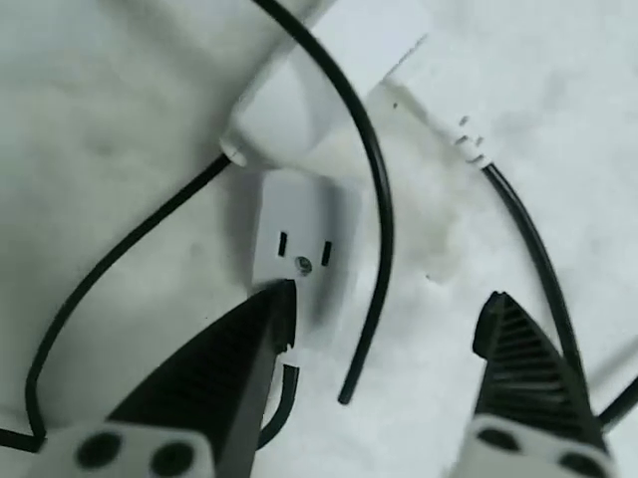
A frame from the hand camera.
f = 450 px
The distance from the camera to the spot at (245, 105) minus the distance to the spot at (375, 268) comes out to -20 mm.
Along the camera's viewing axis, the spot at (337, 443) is 156 mm out.
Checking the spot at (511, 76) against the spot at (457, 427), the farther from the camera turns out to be the spot at (457, 427).
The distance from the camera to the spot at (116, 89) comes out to 137 mm.
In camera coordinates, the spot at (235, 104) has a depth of 135 mm.
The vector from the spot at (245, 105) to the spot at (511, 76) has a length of 76 mm.
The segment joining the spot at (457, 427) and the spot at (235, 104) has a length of 127 mm.
